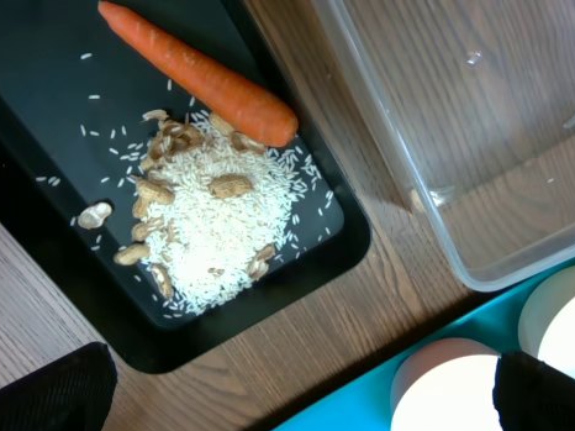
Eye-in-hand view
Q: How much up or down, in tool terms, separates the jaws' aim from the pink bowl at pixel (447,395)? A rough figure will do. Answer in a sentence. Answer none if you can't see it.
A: Aligning the fingers with the pink bowl at pixel (447,395), as seen in the wrist camera, takes a vertical move of 17 cm down.
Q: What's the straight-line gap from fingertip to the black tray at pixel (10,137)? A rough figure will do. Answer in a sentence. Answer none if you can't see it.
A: Measured from the fingertips, the black tray at pixel (10,137) is 26 cm away.
